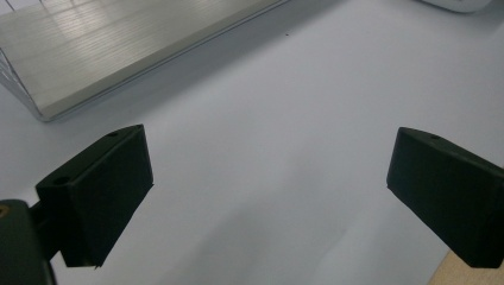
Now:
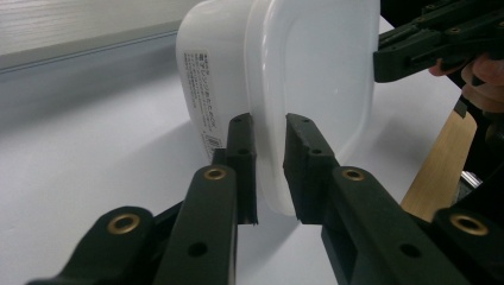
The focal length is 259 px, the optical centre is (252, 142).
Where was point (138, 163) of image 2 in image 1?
[238, 117]
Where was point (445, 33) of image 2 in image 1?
out of view
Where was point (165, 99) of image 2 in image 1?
[249, 69]
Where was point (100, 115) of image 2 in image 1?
[203, 89]
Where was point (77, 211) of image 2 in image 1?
[201, 154]
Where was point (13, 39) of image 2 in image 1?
[142, 50]
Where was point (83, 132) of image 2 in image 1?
[195, 102]
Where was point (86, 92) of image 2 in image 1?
[191, 76]
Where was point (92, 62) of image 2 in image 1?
[190, 56]
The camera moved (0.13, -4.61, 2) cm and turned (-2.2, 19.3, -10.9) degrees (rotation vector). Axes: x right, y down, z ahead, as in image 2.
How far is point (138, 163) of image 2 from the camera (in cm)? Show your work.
In image 1: (238, 117)
Lens distortion: small
With the camera's turn undone = (238, 117) rotated by (2.2, -19.3, 10.9) degrees = (152, 93)
Parallax in y = 93 − 163 = -70 px
Pixels from centre = 93 − 142 = -49 px
Depth = (focal length × move down − pixels from centre × move ahead) ÷ parallax = (259 × (-4.61) − (-49) × 2) ÷ (-70) = (-1193.99 − (-98)) ÷ (-70) = -1095.99 ÷ (-70) = 15.7 cm
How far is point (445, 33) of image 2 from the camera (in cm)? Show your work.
In image 1: out of view, so can't triangulate
Estimated depth ≈ 15.8 cm
